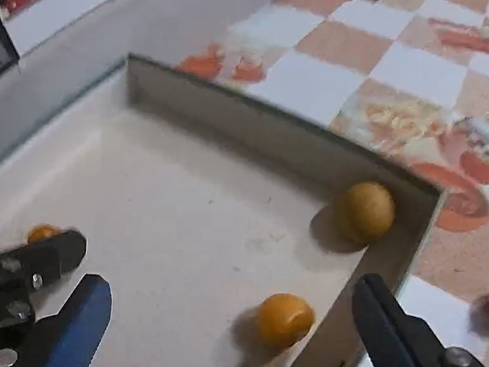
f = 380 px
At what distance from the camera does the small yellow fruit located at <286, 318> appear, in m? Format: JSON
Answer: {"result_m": 0.130}
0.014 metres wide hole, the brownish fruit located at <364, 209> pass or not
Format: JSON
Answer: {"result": false}
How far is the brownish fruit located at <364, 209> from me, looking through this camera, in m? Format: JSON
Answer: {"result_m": 0.157}
